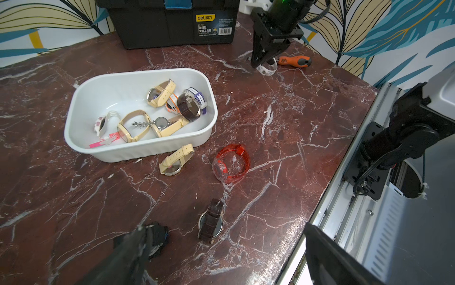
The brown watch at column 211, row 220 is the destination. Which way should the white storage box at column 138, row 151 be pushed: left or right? right
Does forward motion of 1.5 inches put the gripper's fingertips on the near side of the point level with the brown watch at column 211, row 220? yes
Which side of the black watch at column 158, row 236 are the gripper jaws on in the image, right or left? right
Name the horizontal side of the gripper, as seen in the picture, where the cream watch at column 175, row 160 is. left
